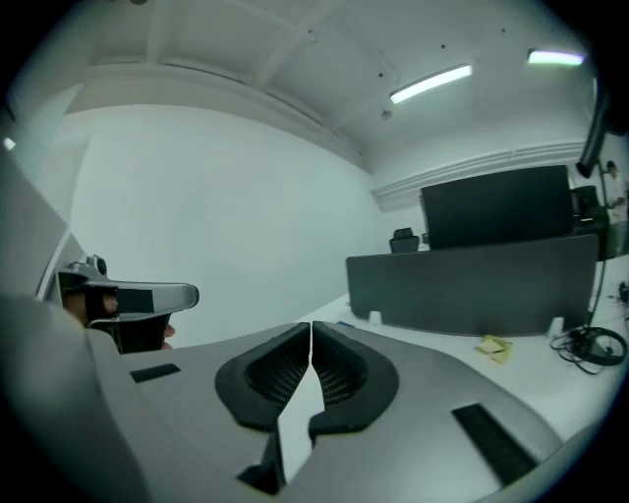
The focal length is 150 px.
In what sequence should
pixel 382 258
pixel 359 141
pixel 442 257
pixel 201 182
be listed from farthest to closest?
1. pixel 359 141
2. pixel 201 182
3. pixel 382 258
4. pixel 442 257

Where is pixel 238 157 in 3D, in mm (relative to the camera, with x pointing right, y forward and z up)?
(-683, 1138, 829)

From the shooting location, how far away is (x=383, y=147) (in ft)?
9.049

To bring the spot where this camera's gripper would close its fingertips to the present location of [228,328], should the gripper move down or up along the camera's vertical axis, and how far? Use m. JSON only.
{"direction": "down", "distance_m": 0.551}

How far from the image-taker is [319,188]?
1.837 meters

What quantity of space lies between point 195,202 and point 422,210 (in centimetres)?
363.7

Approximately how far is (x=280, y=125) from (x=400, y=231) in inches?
99.77

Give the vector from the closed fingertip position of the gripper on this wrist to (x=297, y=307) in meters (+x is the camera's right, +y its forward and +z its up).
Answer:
(-0.155, 1.292, -0.530)

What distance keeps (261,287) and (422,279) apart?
113.4 cm

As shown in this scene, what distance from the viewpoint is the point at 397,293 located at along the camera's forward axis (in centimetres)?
41.5

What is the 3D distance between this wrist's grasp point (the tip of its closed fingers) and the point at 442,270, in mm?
405

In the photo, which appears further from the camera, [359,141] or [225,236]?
[359,141]

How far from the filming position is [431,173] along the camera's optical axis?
2044 millimetres

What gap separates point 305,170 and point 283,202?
1.965 feet

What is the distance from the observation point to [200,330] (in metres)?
0.814

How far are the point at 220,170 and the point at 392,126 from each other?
3346 mm

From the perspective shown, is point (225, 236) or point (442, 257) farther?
point (225, 236)

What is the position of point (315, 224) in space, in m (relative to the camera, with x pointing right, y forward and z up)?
(0.026, 1.706, 0.284)

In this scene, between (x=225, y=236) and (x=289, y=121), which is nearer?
(x=225, y=236)

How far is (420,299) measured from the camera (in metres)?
0.367

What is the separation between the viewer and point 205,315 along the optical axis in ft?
2.832

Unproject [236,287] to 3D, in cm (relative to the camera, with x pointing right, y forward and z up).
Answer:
(-59.3, 104.5, -29.5)

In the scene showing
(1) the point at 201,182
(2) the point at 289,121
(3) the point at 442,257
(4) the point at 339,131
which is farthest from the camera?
(4) the point at 339,131

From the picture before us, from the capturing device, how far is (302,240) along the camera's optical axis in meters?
1.541

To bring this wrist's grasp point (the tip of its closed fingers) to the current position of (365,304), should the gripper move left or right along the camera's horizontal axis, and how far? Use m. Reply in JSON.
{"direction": "right", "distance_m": 0.194}

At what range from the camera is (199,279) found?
872 mm

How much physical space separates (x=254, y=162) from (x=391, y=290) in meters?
1.498
